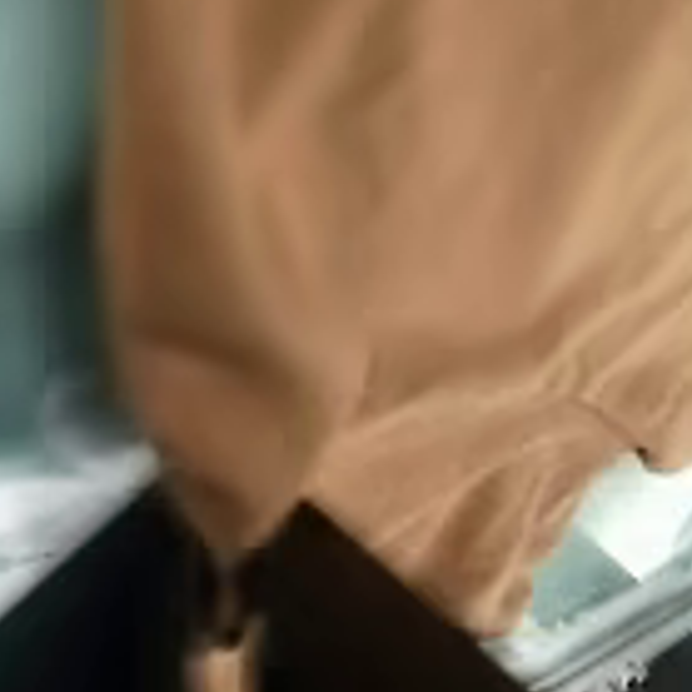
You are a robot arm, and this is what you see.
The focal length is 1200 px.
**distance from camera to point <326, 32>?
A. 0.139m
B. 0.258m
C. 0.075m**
A

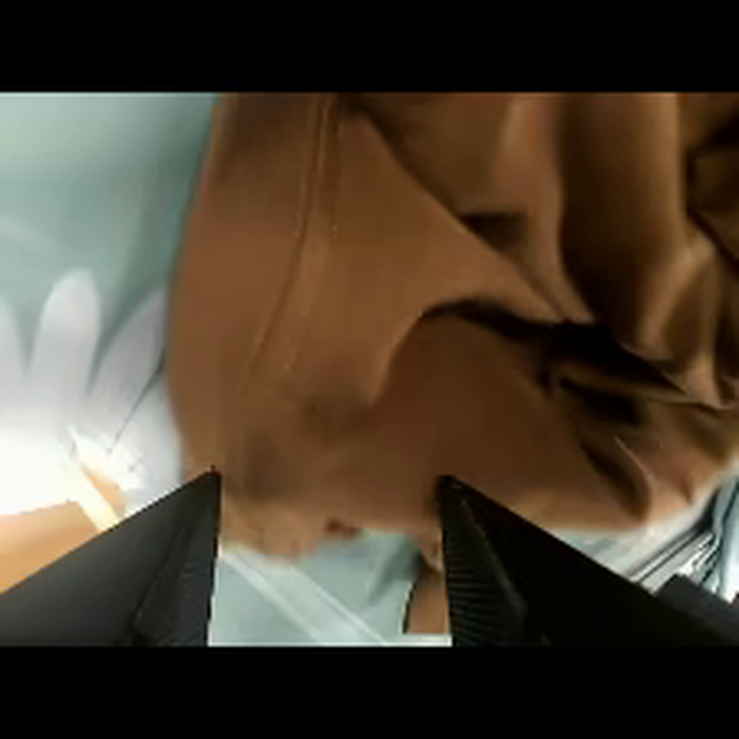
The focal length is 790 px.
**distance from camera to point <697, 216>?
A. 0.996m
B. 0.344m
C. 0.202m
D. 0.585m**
C

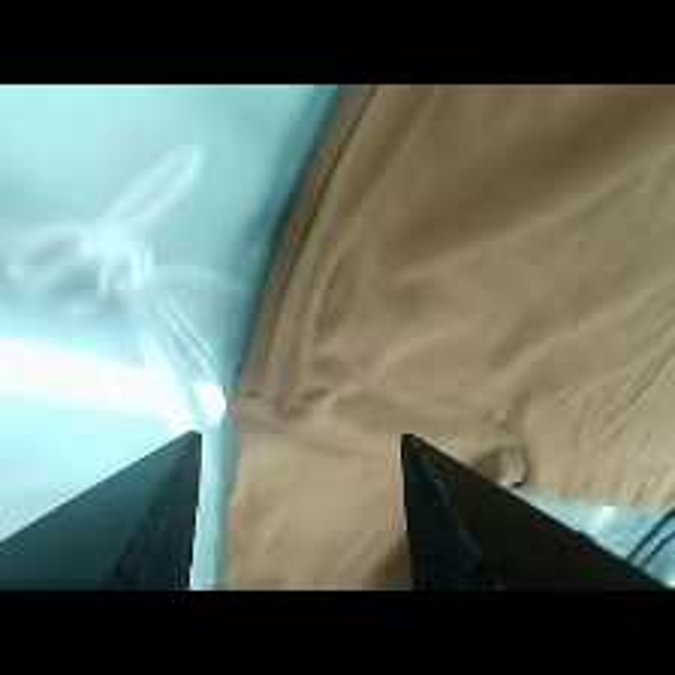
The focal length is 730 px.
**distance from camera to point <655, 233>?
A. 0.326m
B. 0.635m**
A

